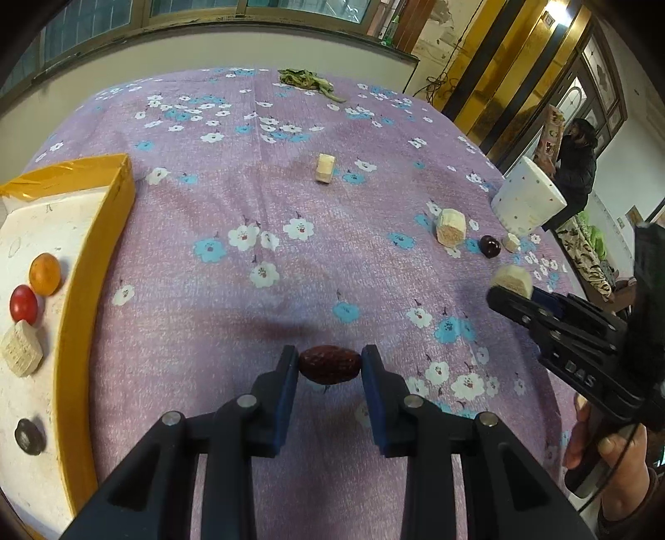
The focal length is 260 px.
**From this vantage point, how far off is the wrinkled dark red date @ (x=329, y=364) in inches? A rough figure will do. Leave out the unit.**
4

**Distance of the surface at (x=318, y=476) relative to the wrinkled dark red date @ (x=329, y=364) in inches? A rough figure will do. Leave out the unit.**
3

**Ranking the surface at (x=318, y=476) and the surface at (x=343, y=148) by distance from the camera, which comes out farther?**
surface at (x=343, y=148)

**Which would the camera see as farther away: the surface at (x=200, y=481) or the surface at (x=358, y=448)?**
surface at (x=358, y=448)

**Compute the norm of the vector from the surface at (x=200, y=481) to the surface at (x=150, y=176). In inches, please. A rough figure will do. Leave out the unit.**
10

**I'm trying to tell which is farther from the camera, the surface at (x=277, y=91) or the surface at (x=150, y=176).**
surface at (x=277, y=91)

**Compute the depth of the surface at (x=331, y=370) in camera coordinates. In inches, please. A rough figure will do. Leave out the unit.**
4

